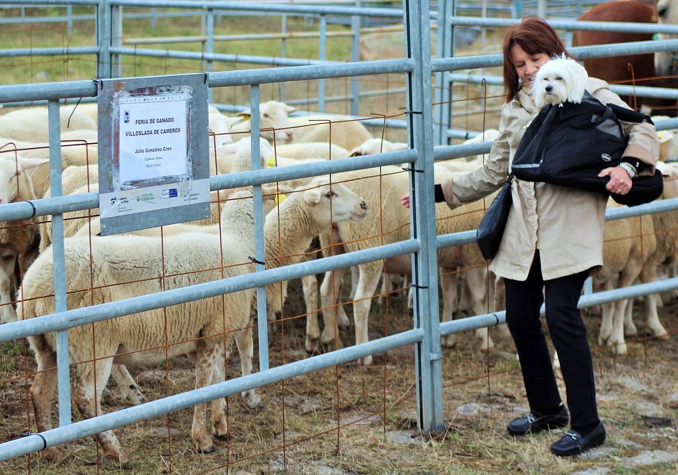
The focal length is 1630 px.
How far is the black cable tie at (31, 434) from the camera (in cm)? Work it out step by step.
Edge pixels: (22, 433), (44, 449)
Real size: about 9.0 cm
Size in pixels = sqrt((44 - 22)^2 + (449 - 433)^2) = 27 px
Depth = focal length * real size / size in pixels = 1630 * 9.0 / 27 = 543.3 cm
